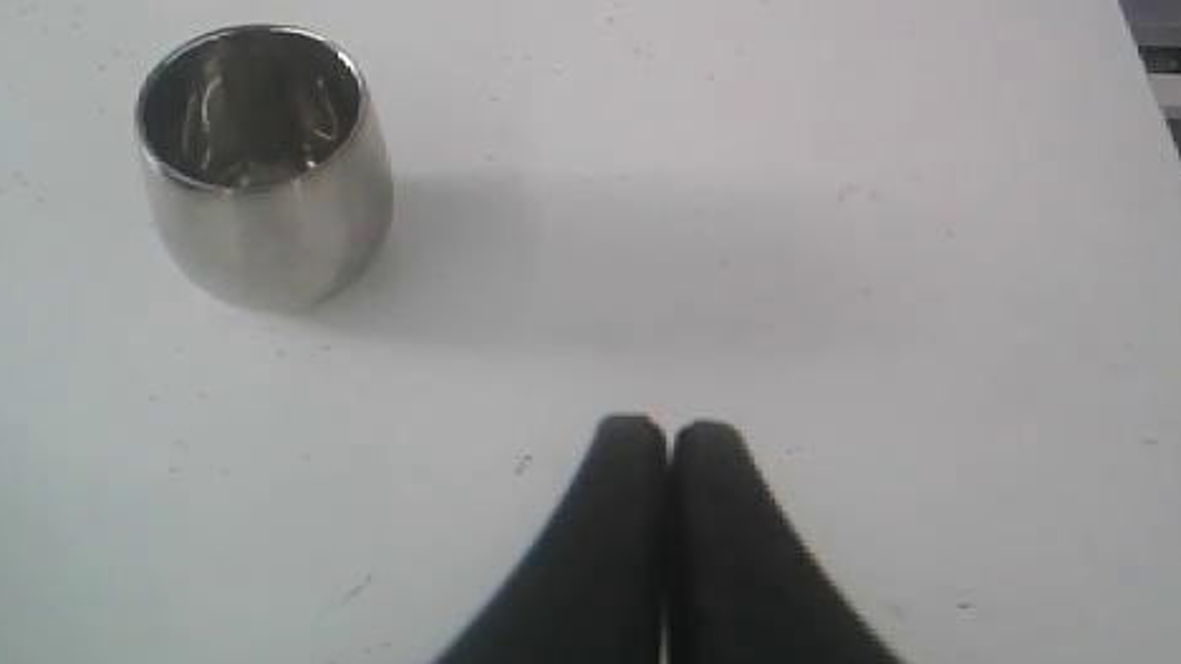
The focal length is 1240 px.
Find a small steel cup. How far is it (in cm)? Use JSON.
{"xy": [256, 122], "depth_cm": 41.6}
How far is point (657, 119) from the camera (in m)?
0.49
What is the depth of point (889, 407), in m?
0.42
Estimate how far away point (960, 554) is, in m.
0.39
